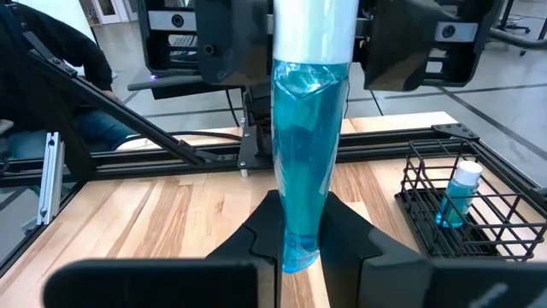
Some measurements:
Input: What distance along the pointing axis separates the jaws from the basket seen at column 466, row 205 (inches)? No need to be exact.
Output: 7in.
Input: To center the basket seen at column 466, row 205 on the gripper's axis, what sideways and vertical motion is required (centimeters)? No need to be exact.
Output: Go 21cm to the right and 11cm down.
